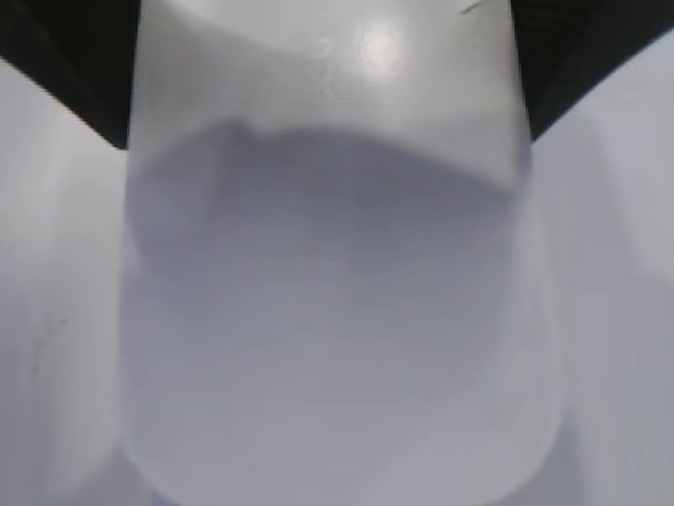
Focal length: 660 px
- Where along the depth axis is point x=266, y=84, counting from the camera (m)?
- 0.101 metres.
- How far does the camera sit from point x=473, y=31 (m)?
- 0.103 metres.
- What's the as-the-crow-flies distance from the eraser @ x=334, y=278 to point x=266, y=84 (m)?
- 0.033 metres.
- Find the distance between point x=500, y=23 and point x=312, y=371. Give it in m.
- 0.062 metres.
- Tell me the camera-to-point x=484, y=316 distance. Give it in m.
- 0.089 metres.
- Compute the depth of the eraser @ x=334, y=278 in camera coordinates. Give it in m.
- 0.091 metres.
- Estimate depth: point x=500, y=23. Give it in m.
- 0.106 metres.
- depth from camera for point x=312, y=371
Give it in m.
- 0.088 metres.
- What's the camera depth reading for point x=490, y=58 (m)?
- 0.102 metres.
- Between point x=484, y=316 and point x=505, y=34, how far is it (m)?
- 0.046 metres.
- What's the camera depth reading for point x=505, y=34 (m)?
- 0.104 metres.
